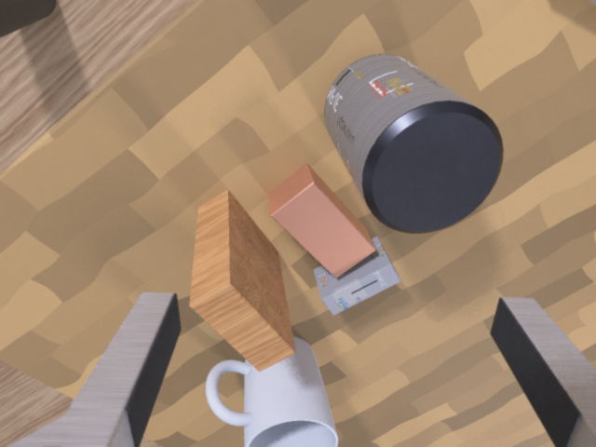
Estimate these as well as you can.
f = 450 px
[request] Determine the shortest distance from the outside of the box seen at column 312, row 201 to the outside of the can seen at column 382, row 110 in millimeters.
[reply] 25 mm.
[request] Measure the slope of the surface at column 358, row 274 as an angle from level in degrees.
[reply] 89°.
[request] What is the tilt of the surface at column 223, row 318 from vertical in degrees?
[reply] 90°.
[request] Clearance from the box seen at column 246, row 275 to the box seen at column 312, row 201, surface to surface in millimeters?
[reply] 21 mm.
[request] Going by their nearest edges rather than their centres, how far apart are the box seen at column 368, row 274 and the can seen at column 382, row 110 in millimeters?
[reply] 74 mm.
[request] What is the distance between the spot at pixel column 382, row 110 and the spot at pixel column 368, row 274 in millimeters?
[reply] 157 mm.
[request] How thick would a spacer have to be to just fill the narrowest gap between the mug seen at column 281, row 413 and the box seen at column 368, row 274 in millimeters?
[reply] 64 mm.
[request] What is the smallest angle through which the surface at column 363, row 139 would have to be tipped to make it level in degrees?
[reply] 90°.
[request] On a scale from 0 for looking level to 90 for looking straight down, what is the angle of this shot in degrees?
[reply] 57°.
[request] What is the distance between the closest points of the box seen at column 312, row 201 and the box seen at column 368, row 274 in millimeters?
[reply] 6 mm.
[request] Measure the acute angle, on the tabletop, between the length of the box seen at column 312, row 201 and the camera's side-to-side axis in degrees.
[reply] 51°.
